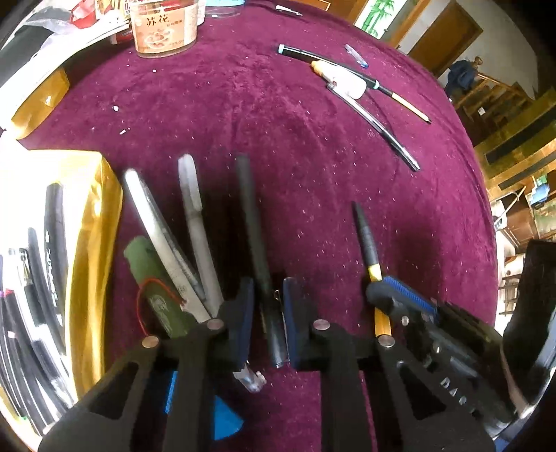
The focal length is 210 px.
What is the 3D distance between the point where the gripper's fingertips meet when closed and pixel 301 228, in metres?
0.045

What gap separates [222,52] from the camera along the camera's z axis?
183 millimetres

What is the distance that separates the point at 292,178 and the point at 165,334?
13.6 cm

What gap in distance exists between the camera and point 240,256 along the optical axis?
0.131 meters

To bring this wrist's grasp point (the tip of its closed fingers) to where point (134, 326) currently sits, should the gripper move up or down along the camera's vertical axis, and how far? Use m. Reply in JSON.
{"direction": "down", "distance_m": 0.025}

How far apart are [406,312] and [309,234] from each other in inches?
3.38

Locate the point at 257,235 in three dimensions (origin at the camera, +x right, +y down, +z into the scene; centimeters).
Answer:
(-0.6, 0.4, 12.3)

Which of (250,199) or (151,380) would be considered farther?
(250,199)

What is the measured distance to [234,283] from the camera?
126 mm

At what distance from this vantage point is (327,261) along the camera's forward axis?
143 mm

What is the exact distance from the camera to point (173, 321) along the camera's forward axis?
0.322 feet

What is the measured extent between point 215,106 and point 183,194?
0.091 meters

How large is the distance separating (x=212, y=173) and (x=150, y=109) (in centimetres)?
9.0

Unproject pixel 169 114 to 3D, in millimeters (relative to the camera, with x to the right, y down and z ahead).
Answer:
(-81, -94, 146)

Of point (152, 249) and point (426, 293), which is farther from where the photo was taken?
point (426, 293)

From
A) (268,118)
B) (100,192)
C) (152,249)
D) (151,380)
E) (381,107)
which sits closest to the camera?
(151,380)

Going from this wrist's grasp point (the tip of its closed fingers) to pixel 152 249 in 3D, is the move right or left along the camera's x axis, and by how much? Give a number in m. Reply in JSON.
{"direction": "left", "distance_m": 0.064}

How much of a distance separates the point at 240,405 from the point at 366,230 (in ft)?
0.508

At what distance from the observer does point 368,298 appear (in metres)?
0.136

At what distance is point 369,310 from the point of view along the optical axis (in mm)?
141

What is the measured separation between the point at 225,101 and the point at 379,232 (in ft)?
0.566

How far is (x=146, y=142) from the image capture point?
136 millimetres

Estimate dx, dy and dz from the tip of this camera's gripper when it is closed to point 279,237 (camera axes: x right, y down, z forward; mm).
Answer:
(8, -29, 10)

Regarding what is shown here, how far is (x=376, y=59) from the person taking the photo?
0.920 feet

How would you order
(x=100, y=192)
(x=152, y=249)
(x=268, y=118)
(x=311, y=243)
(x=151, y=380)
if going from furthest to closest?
(x=268, y=118)
(x=311, y=243)
(x=152, y=249)
(x=100, y=192)
(x=151, y=380)

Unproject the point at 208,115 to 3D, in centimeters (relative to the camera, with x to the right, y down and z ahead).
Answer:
(-4.9, -9.2, 15.4)
